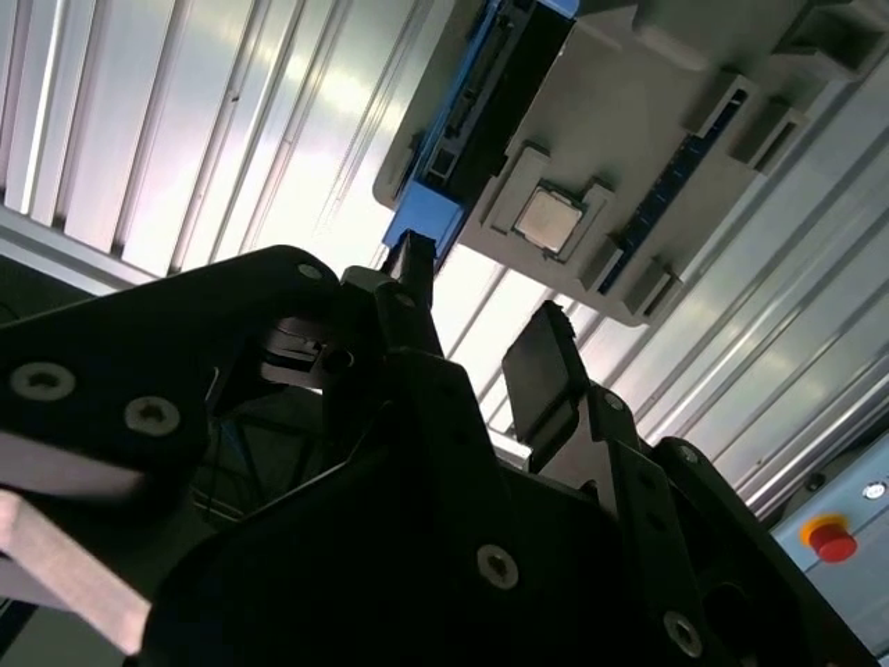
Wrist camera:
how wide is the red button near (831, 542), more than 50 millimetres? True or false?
False
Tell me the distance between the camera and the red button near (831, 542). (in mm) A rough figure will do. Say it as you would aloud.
Four hundred twelve millimetres
